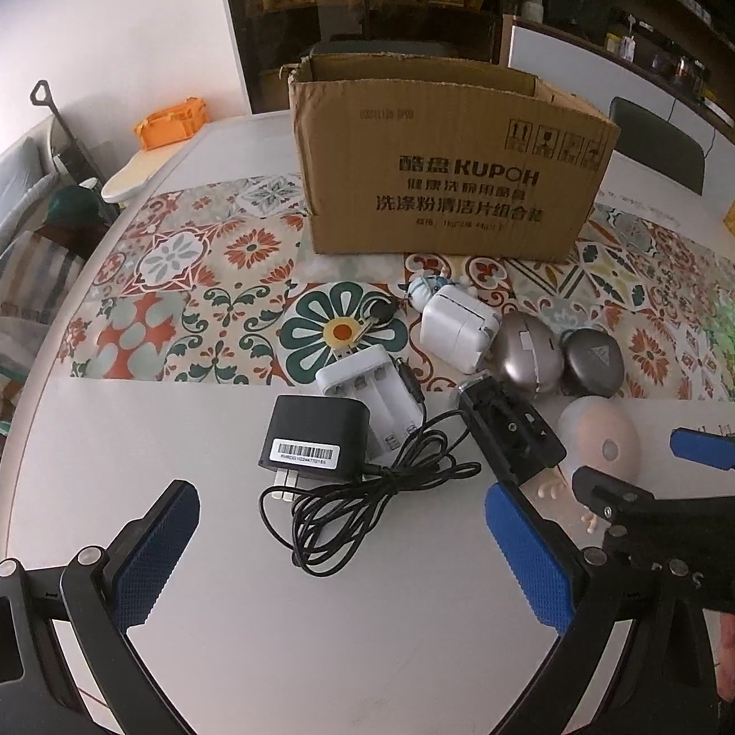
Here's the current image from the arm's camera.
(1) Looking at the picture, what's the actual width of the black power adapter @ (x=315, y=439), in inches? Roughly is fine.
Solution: 2 in
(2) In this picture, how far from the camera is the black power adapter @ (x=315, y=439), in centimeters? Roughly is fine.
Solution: 17 cm
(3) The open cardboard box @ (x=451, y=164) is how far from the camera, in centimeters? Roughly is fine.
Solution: 19 cm
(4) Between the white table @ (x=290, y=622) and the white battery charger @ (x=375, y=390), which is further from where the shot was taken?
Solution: the white battery charger
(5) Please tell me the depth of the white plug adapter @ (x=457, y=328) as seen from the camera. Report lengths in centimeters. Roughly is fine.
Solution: 19 cm
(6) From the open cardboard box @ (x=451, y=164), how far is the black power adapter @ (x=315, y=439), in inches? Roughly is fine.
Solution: 8 in
